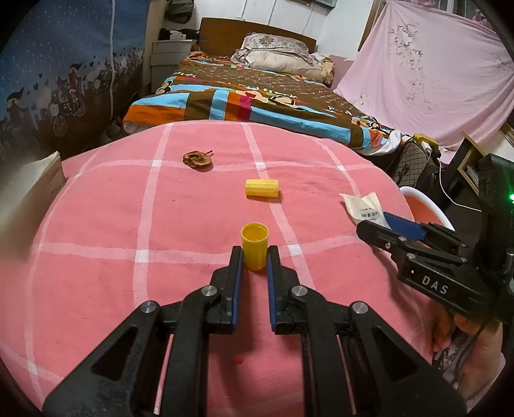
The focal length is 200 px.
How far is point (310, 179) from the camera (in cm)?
20.0
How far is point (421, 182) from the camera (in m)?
0.652
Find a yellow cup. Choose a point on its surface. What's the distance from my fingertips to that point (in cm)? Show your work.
Where the fingertips would meet: pixel (253, 255), depth ≈ 13.1 cm
Yellow cup: pixel (254, 233), depth ≈ 11.2 cm
Ahead = object depth - fingertip depth = 11.2 - 13.1 = -1.9 cm
Right of the fingertips ≈ 0.1 cm
Down from the fingertips ≈ -1.8 cm
Total distance = √(ahead² + right² + down²) = √((-1.9)² + 0.1² + (-1.8)²) = 2.6 cm
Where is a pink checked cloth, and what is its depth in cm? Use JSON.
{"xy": [138, 226], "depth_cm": 12.6}
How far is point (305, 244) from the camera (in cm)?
14.4
